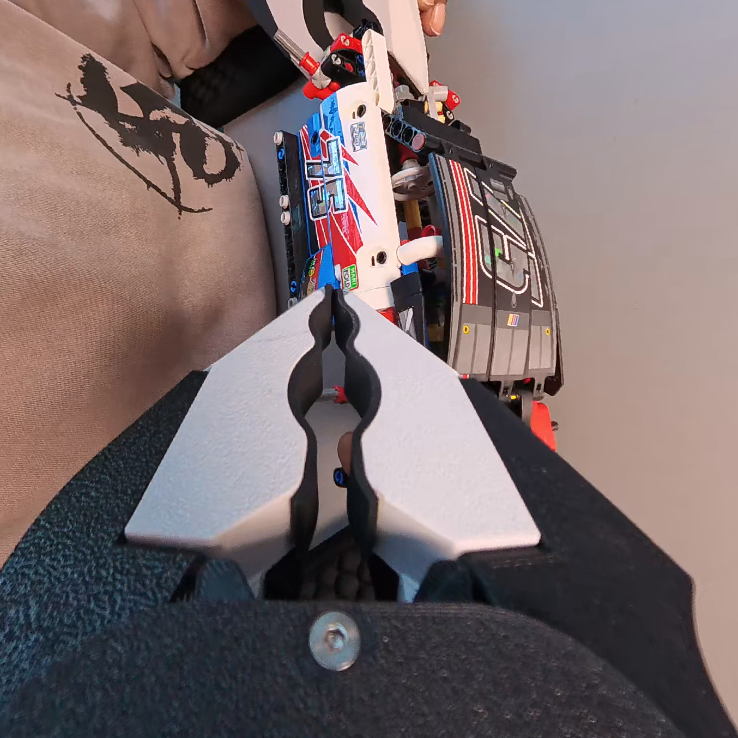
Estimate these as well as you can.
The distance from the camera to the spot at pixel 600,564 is 6.6 cm.
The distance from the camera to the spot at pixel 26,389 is 20.8 cm.
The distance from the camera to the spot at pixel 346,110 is 17.2 cm.
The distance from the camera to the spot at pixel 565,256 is 23.7 cm.
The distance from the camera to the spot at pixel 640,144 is 21.8 cm.
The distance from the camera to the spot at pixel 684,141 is 20.9 cm.
